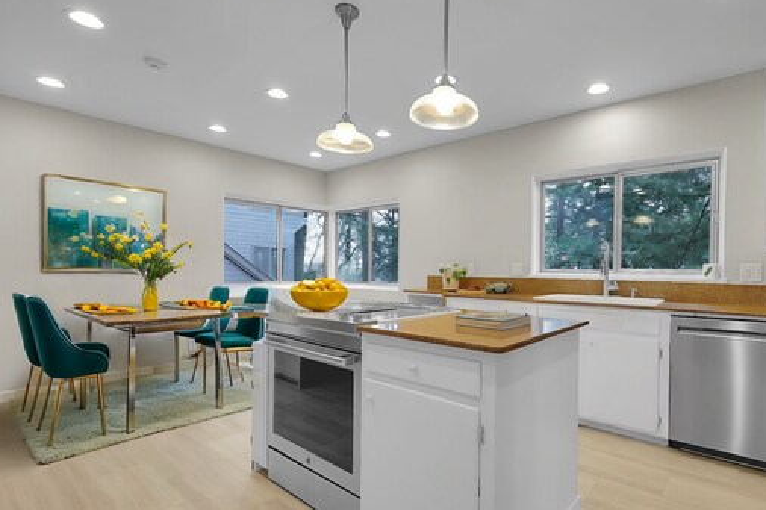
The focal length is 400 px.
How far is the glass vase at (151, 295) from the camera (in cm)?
307.6
